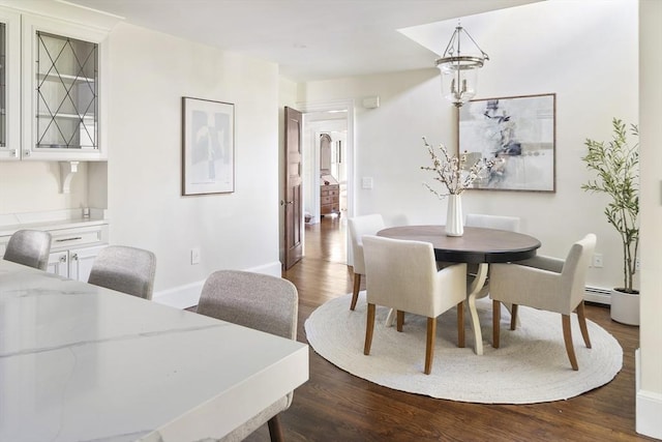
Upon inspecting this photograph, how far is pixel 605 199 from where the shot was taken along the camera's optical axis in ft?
13.4

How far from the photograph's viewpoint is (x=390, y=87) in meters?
5.35

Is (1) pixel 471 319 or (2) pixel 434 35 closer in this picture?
(1) pixel 471 319

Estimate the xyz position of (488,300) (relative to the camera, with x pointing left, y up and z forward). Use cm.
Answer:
(-144, -73, 425)

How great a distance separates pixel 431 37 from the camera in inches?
169

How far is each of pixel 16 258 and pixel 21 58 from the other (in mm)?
1331

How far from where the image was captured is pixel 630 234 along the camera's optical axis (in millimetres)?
3730

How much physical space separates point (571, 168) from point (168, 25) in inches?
143

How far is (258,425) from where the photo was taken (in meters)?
1.19

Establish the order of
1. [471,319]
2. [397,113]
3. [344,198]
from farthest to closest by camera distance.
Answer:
[344,198]
[397,113]
[471,319]

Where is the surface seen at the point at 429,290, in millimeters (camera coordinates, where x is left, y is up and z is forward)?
(-584, -410, 2756)

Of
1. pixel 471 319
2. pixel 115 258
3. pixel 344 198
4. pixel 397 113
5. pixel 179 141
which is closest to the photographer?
pixel 115 258

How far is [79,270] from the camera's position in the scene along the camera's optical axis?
314cm

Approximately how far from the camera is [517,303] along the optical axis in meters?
2.97

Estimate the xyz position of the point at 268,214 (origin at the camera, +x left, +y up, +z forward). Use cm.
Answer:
(67, 7, 500)

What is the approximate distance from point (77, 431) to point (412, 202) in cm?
479

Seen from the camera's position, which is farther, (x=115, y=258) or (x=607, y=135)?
(x=607, y=135)

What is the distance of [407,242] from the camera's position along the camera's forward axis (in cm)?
279

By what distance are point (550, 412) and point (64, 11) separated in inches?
143

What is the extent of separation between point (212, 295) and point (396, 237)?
209 centimetres

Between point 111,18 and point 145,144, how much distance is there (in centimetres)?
93

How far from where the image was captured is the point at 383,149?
17.9 ft

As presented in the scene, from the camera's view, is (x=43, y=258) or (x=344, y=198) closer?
(x=43, y=258)
